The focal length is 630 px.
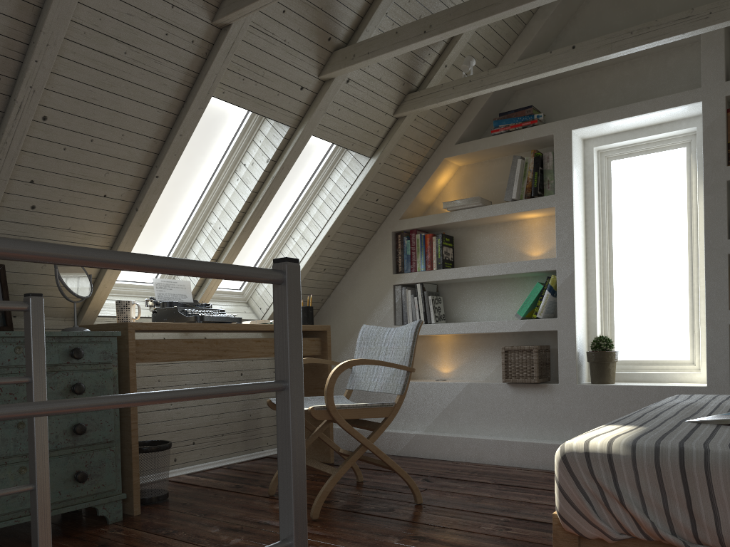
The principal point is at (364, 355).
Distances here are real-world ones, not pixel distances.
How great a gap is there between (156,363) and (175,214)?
79 centimetres

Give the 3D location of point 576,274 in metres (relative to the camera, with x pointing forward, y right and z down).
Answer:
(3.28, 1.11, -0.42)

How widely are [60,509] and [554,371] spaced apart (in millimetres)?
2560

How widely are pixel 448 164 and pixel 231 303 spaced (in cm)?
157

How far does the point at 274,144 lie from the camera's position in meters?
2.95

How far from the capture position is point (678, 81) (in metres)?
3.14

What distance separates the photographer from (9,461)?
2183 millimetres

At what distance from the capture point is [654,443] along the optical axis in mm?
1387

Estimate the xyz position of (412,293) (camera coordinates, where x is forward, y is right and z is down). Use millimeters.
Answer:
(3883, 294, -379)

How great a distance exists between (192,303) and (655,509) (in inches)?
98.5

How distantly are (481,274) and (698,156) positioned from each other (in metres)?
1.21

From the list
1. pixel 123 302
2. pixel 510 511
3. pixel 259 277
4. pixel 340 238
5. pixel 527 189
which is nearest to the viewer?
pixel 259 277

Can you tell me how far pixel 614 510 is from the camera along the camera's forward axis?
1360 millimetres

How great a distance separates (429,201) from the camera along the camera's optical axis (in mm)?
3945

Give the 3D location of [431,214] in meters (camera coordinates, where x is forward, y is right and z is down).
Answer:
(3.98, 0.42, -0.90)

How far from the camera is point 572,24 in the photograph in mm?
3433

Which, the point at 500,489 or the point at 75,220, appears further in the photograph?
the point at 500,489

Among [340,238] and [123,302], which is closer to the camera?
[123,302]

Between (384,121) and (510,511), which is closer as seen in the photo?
(510,511)

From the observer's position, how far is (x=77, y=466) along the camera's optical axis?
7.77 ft

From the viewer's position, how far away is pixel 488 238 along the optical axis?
3.76 m

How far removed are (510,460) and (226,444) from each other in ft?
5.37

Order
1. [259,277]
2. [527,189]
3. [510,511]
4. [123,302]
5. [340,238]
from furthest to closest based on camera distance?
[340,238] → [527,189] → [123,302] → [510,511] → [259,277]
